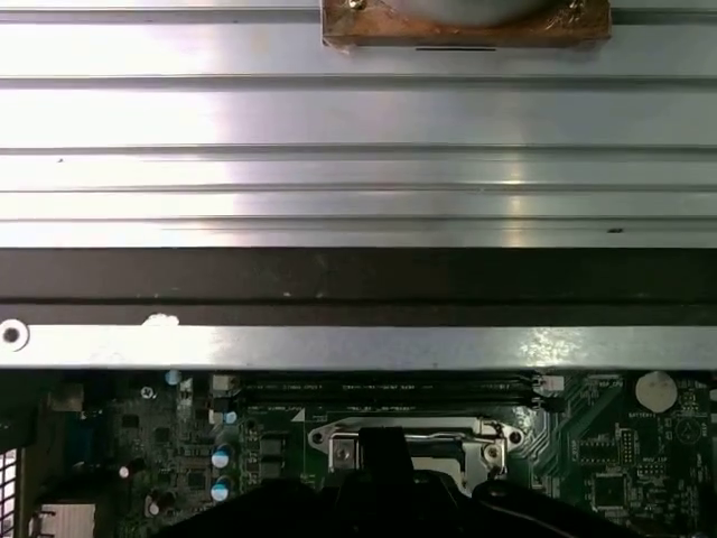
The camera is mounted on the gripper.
Q1. Would you say the spot at pixel column 33, row 317 lies more than 3.7 cm from where the camera is?
[a] Yes
[b] No
A1. a

Q2. Is the spot at pixel column 597, row 221 nearer than 50 cm to the camera or not?
[a] No
[b] Yes
A2. b

Q3. Tell me how far into the scene the spot at pixel column 299, row 311 sits, measured from the camera.
[a] 10.0 cm
[b] 6.7 cm
A3. b

Q4. quick check: the spot at pixel column 242, row 17 or the spot at pixel column 261, row 353 closer to cam?
[a] the spot at pixel column 261, row 353
[b] the spot at pixel column 242, row 17
A4. a

Q5. Tell me the distance from the viewpoint to the spot at pixel column 366, row 363.
[a] 3.3 cm
[b] 6.7 cm
A5. b

Q6. I want to know how far the spot at pixel column 33, row 317 is from the spot at pixel column 366, row 363.
[a] 5.1 cm
[b] 1.3 cm
[c] 10.2 cm
[d] 2.6 cm
A6. a

Q7. From this vantage point, how far off is the spot at pixel column 331, row 128?
[a] 92.7 cm
[b] 47.9 cm
[c] 24.7 cm
[d] 179.4 cm
A7. c

